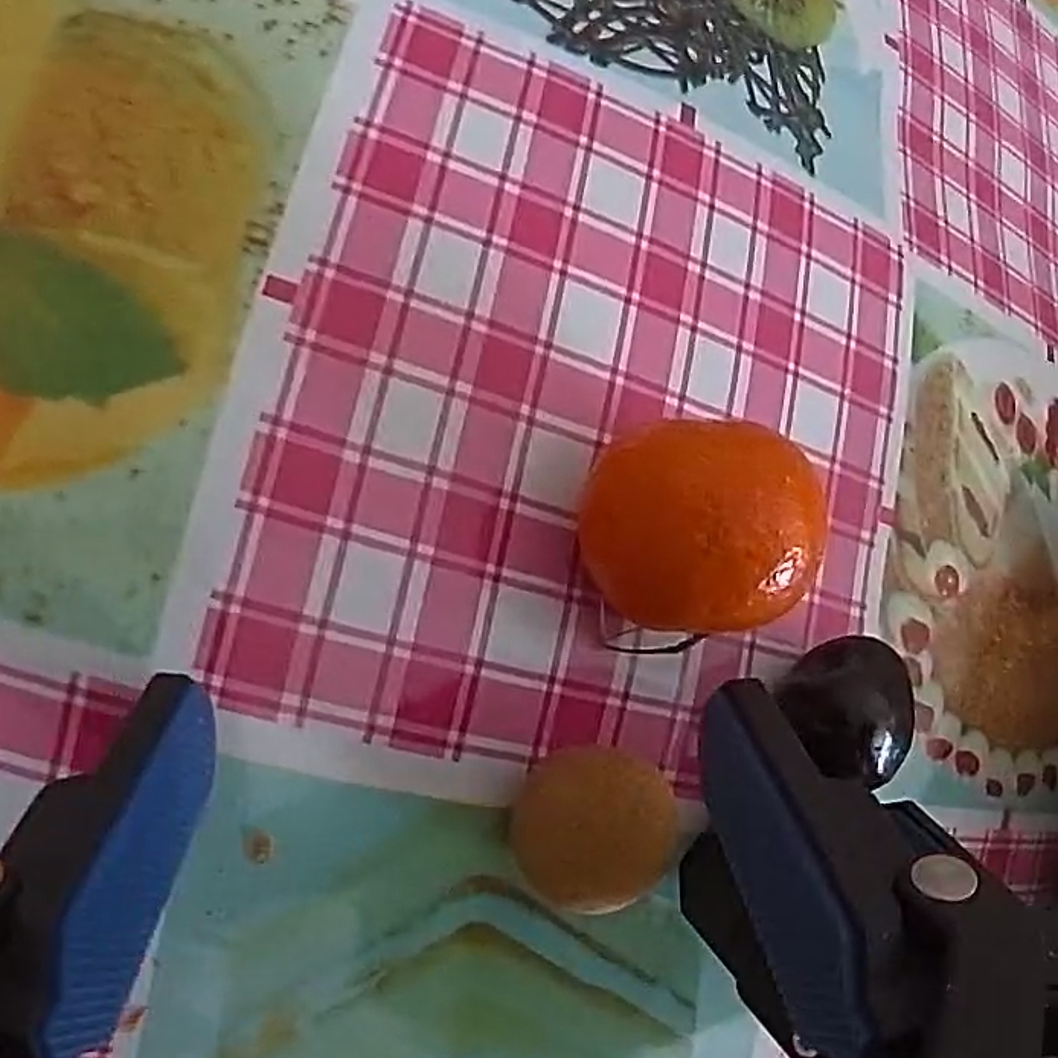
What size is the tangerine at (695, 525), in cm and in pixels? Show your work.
True size ≈ 3.6 cm
Endpoints: (578, 520), (827, 532)
Apparent size = √((827 − 578)² + (532 − 520)²) = 249 px
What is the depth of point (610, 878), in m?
0.122
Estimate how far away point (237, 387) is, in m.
0.133
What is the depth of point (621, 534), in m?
0.127
